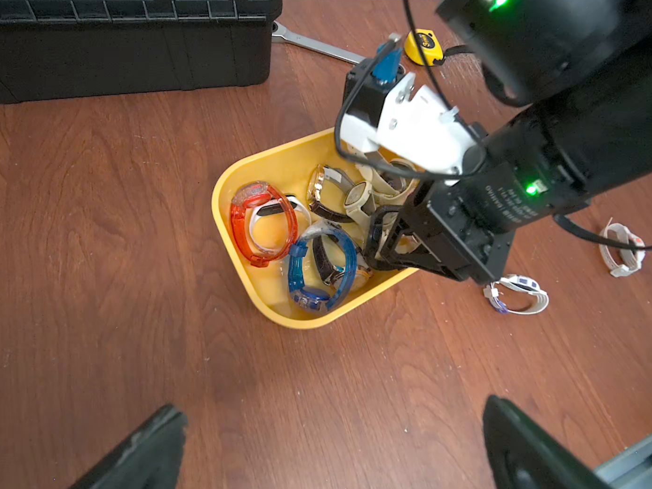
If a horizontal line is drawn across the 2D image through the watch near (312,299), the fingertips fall below it.
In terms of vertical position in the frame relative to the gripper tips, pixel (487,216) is further up.
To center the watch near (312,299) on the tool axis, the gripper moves 1.0 inches to the left and 4.1 inches down.
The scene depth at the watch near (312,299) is 11.9 inches.
